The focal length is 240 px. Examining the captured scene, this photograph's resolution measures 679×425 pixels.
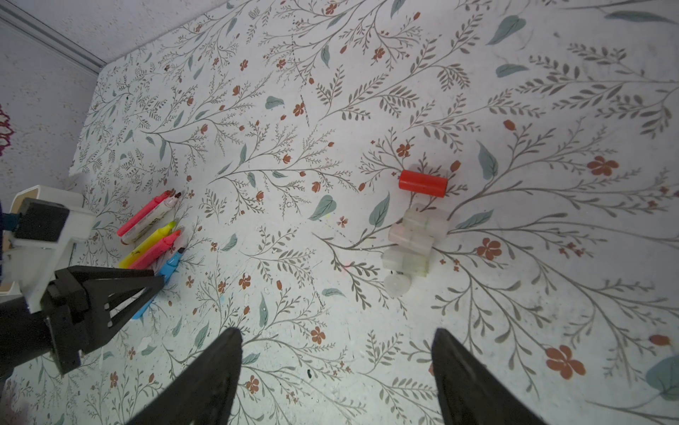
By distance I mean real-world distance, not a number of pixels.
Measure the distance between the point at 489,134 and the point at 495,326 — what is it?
141mm

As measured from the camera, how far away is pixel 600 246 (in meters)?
0.157

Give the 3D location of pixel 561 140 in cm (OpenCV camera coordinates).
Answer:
(16.9, -4.6, 17.8)

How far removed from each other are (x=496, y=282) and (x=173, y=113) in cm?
50.6

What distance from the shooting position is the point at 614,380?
5.62 inches

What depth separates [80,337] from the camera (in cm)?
23.0

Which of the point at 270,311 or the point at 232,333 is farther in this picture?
the point at 270,311

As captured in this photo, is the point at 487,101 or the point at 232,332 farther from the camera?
the point at 487,101

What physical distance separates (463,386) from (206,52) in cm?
51.9

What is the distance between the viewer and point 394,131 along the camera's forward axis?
23.5 cm

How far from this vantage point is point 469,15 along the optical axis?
0.228m

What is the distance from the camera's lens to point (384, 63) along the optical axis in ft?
0.839

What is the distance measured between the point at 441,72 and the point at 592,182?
0.146 meters

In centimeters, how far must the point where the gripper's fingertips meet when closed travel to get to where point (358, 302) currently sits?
12.6

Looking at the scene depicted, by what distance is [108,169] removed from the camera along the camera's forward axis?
0.463 metres

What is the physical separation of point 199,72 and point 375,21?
30.7cm

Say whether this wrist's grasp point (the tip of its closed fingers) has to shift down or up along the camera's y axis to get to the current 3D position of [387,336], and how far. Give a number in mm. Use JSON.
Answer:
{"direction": "down", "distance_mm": 51}

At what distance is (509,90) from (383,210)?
0.462ft

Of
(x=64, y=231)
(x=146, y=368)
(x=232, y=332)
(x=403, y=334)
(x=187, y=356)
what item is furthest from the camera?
(x=146, y=368)

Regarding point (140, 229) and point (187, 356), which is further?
point (140, 229)

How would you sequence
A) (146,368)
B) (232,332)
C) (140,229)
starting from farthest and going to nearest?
1. (140,229)
2. (146,368)
3. (232,332)

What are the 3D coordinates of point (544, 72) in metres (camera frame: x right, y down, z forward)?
(0.168, -0.102, 0.192)

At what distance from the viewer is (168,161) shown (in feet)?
1.260

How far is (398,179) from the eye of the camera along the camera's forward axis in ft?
0.731

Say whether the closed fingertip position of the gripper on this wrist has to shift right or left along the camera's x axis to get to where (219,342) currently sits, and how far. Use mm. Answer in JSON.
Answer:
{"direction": "left", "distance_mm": 40}

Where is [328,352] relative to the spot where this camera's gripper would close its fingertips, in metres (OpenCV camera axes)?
(-0.007, 0.074, 0.122)

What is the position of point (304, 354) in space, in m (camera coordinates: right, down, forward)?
(-0.031, 0.131, 0.224)
